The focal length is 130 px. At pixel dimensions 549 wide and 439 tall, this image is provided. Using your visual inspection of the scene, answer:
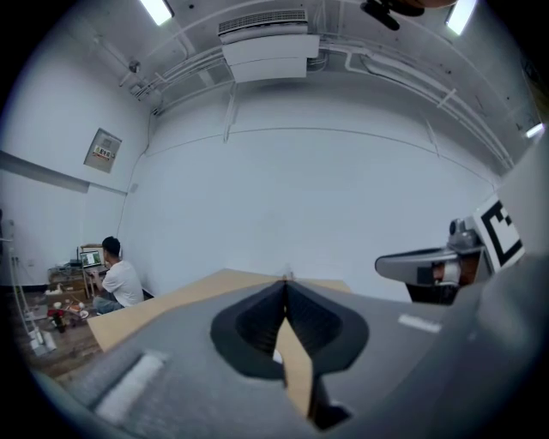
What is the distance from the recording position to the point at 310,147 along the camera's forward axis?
1.021m

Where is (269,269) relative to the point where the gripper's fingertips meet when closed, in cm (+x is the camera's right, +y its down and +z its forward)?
(-6.0, 34.2, 84.4)

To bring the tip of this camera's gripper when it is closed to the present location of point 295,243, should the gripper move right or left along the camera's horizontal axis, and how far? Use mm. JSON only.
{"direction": "right", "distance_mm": 134}

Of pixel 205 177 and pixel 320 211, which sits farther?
pixel 205 177

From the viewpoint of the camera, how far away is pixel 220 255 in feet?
3.293

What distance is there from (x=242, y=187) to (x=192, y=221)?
56.1cm

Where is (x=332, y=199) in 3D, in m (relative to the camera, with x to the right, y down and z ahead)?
(0.435, -0.148, 0.957)

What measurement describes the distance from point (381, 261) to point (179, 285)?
5.016 ft

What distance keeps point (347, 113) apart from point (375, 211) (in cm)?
104.4

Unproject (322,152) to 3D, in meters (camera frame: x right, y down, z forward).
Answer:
(0.390, -0.568, 1.005)

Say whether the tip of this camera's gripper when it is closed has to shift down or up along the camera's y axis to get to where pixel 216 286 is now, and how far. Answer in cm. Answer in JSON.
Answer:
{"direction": "down", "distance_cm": 34.1}

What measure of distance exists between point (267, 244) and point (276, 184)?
0.480 metres

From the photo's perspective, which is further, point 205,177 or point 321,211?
point 205,177

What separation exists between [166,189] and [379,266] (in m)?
1.698

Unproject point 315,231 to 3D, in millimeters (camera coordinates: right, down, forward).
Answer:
(291, 103, 947)

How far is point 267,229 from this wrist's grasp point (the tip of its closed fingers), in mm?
881

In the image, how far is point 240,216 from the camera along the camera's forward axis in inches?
40.11

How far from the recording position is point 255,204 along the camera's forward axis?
1.017m

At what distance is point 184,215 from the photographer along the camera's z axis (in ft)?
3.537

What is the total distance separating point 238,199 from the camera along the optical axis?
3.400ft

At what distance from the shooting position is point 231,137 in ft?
3.662

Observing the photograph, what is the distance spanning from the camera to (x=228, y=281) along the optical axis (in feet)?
2.465

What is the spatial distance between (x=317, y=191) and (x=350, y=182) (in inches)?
11.57

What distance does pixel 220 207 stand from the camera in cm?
104.5
